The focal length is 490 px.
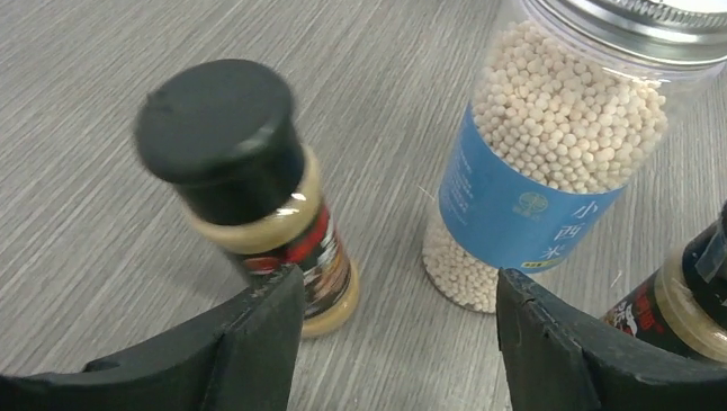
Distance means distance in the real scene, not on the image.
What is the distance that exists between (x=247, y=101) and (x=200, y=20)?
0.736 feet

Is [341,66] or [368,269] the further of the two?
[341,66]

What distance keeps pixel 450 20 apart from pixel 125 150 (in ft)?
0.730

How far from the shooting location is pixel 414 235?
9.13 inches

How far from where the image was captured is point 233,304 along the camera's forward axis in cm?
11.1

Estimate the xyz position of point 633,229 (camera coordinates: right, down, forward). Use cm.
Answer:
(14.3, 1.2, 24.5)

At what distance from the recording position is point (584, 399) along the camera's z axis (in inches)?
2.82

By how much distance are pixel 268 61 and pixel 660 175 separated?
0.788 ft

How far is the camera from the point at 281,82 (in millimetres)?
122

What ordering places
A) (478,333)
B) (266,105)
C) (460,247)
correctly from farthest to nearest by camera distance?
(478,333)
(460,247)
(266,105)

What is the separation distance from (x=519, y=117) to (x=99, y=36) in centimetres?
26.3

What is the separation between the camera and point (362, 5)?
1.111 feet

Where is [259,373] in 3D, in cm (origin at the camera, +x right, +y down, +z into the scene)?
(-2.2, 3.6, 10.6)

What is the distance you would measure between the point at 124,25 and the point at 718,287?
32.5cm

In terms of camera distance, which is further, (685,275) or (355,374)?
(355,374)

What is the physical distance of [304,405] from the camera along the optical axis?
0.184 m

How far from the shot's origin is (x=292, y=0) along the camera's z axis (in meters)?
0.333

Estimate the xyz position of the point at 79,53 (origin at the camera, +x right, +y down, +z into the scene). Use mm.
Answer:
(-157, -84, 285)

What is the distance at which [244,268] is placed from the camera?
0.475 feet

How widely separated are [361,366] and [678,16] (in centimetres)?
15.7

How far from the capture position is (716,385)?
41 mm

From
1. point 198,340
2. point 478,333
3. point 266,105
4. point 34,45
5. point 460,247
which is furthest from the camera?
point 34,45

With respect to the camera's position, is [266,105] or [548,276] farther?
[548,276]
